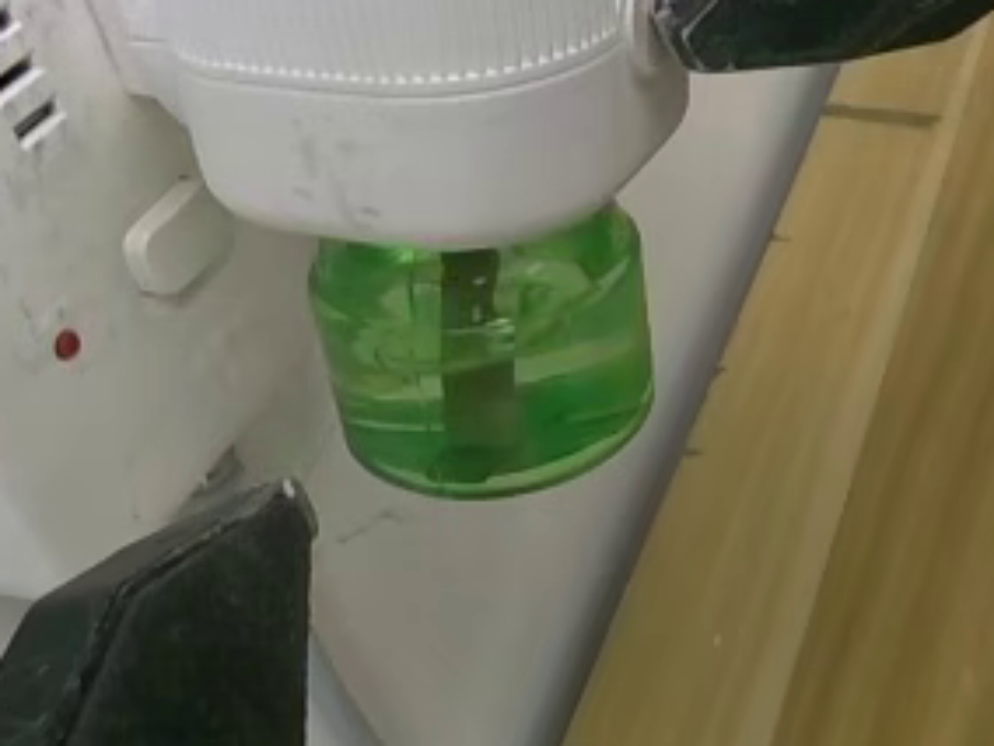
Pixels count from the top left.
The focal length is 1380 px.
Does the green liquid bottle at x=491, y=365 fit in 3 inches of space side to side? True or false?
True
